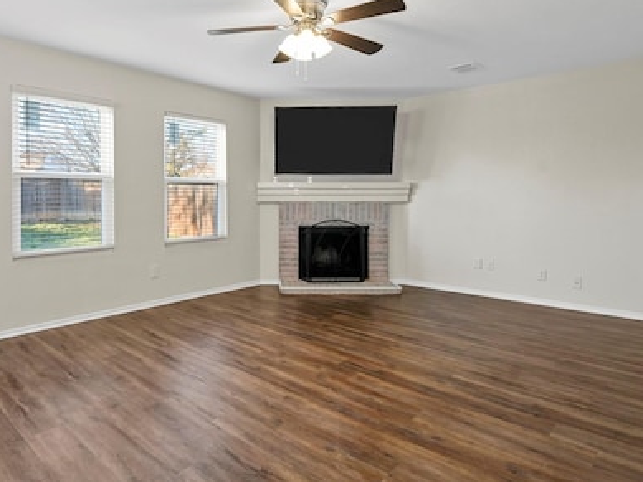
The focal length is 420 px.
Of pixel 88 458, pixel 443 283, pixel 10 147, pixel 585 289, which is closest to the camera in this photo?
pixel 88 458

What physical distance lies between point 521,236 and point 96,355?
463 centimetres

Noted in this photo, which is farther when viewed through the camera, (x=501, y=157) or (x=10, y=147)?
(x=501, y=157)

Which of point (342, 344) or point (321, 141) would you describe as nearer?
point (342, 344)

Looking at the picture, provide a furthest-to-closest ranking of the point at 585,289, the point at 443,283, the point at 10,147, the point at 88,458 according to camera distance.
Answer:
the point at 443,283, the point at 585,289, the point at 10,147, the point at 88,458

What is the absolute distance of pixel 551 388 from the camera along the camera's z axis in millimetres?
2935

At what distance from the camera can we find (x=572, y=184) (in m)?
4.89

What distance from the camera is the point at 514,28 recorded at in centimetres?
338

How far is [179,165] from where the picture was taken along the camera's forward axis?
4.64 meters

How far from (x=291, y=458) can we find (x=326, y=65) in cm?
351

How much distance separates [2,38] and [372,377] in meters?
3.92

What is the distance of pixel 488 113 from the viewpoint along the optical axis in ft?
17.4

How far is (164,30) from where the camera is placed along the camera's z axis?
9.78ft

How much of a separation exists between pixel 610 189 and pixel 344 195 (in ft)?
9.11

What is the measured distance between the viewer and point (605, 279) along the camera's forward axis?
4807 mm

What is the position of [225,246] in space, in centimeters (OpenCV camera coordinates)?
(-128, 6, 525)

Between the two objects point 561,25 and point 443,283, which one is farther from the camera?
point 443,283

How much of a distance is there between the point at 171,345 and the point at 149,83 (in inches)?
108

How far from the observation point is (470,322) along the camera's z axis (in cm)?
433

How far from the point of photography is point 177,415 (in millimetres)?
2278

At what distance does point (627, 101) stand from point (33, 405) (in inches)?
224

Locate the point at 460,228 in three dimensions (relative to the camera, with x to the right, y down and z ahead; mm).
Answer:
(1688, -198, 5635)

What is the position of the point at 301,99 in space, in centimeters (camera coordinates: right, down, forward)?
(-31, -194, 552)
